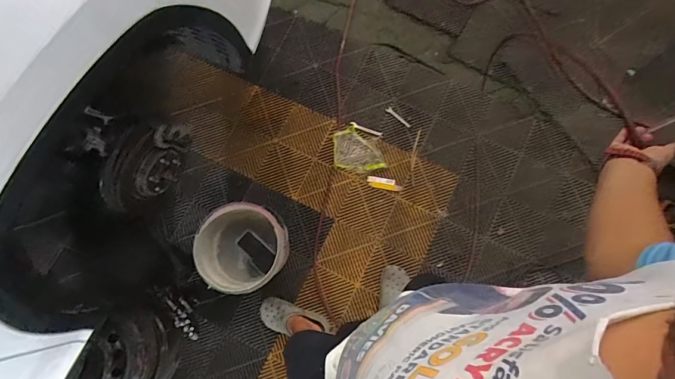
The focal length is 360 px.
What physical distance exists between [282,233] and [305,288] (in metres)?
0.314

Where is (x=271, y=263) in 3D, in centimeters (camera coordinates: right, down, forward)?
(-25.1, 27.7, 136.3)

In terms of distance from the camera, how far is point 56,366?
1.006m

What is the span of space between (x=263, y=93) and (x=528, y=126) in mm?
1155

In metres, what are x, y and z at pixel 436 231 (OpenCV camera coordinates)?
(0.409, 0.173, 1.490)

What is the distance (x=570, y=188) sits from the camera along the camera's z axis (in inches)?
58.13

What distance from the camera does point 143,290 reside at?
147.9cm

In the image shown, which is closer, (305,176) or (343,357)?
(343,357)

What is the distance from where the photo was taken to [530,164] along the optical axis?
4.937 feet

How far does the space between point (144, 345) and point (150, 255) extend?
1.205 ft

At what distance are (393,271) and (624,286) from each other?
3.849 feet

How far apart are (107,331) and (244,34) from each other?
104.0 centimetres

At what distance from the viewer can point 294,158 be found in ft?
5.169

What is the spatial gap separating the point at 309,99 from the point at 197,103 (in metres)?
0.572

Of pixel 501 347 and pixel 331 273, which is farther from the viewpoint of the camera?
pixel 331 273

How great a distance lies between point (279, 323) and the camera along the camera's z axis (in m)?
1.385

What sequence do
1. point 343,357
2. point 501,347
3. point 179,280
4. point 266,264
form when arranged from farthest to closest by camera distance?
point 179,280, point 266,264, point 343,357, point 501,347

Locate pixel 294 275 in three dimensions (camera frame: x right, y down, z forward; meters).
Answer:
(-0.177, 0.352, 1.480)

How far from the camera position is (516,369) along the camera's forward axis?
8.26 inches

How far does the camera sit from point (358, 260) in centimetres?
148.5

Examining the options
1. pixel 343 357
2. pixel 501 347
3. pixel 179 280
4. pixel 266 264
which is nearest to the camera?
pixel 501 347

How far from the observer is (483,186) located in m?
1.521

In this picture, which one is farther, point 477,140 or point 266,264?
point 477,140
